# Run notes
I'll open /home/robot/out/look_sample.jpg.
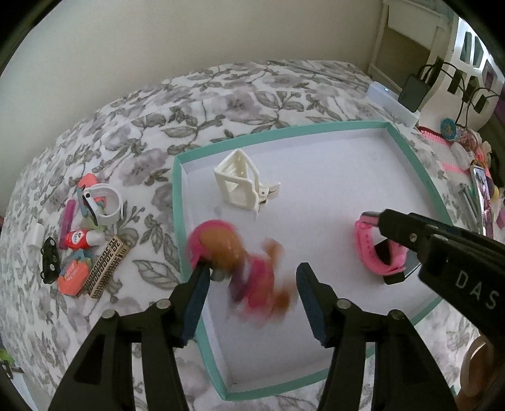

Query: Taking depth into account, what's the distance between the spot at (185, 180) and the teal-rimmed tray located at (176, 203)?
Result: 4.3 cm.
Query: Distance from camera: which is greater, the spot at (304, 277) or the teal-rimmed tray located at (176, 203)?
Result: The teal-rimmed tray located at (176, 203).
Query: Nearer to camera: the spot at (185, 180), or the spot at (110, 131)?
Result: The spot at (185, 180).
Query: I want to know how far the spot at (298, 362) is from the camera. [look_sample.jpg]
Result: 12.7 cm.
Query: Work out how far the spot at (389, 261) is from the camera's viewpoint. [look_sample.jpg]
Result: 12.3 cm.
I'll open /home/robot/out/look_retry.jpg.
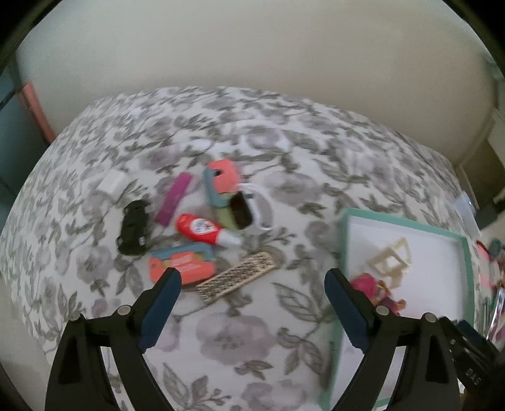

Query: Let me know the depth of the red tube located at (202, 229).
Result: 20.1 cm.
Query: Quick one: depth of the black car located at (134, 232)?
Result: 19.0 cm.
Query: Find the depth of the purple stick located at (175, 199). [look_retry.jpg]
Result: 23.2 cm.
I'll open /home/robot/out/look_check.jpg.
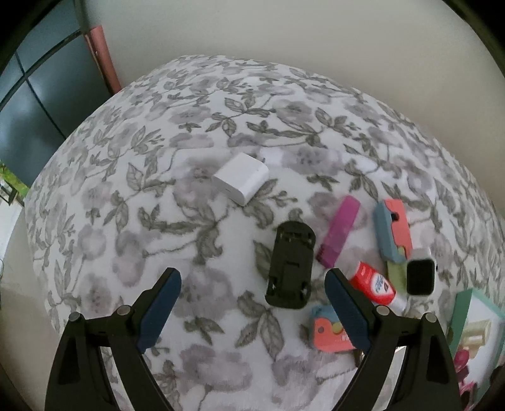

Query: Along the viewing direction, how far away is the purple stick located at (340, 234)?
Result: 17.0 cm.
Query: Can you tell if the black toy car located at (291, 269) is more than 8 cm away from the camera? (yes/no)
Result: Yes.
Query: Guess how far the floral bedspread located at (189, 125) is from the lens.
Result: 26.1 cm.
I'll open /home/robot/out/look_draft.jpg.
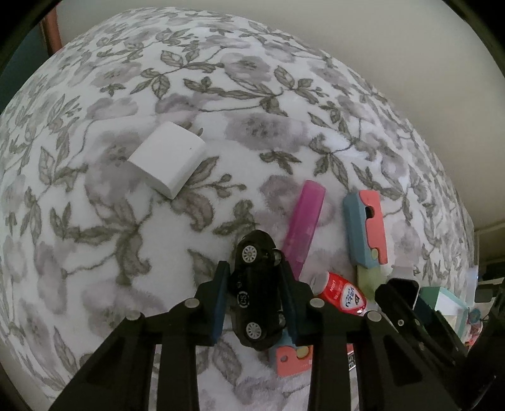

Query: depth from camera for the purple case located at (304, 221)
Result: 14.2 cm.
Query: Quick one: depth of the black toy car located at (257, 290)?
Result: 9.7 cm.
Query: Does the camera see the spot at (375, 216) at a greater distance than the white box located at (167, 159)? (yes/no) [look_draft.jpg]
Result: Yes.
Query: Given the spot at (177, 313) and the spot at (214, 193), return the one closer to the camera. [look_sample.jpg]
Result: The spot at (177, 313).
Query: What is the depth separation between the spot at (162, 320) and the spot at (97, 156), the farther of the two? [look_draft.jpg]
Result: 5.5 cm.
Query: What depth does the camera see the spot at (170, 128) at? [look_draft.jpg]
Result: 11.7 cm.
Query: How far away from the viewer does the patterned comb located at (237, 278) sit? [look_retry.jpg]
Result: 18.1 cm.
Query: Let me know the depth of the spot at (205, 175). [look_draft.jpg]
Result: 14.1 cm.
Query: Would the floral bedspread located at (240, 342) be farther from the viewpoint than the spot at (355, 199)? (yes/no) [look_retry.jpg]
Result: No.
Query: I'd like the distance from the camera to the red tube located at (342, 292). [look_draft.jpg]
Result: 12.5 cm.
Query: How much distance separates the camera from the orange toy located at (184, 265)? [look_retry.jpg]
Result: 18.0 cm.
